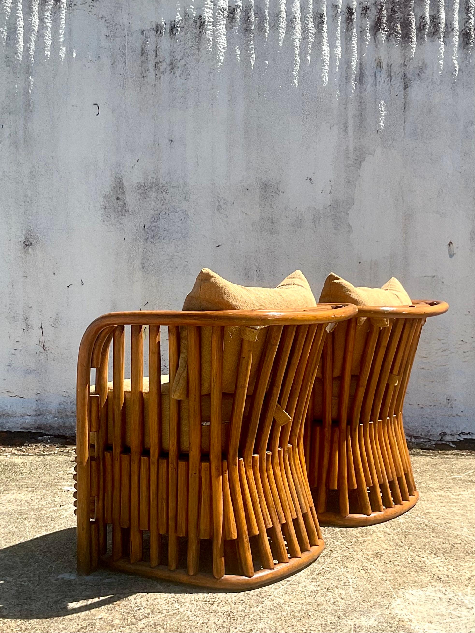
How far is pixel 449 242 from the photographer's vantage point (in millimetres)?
4133

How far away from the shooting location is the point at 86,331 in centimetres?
209

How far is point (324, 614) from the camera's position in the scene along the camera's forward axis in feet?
5.96

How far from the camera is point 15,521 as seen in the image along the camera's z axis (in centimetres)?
259

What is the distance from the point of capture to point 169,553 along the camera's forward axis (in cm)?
203

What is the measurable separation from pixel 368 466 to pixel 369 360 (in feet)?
1.46

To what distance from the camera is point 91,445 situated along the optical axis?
2158 millimetres

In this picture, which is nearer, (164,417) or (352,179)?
(164,417)

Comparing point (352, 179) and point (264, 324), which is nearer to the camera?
point (264, 324)

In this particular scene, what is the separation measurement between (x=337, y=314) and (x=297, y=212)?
7.02 feet

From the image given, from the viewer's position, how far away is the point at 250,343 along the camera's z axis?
1934mm

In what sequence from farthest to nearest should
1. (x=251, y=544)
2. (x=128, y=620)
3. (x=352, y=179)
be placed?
1. (x=352, y=179)
2. (x=251, y=544)
3. (x=128, y=620)

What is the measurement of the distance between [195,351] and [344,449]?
0.96m

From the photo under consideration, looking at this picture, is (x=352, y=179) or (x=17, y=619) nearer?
(x=17, y=619)

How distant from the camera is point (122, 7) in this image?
415cm

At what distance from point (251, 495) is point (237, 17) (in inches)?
128

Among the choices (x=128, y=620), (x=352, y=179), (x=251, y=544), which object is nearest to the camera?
(x=128, y=620)

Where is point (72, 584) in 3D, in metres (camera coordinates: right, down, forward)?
(-0.52, 0.84, 2.02)

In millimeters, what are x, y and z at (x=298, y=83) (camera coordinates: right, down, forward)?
(395, -1501, 4137)

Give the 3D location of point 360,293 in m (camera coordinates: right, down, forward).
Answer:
(0.50, -0.09, 2.60)

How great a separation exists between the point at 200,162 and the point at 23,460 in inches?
83.5

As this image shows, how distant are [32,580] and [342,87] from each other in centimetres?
340

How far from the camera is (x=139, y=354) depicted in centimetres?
206
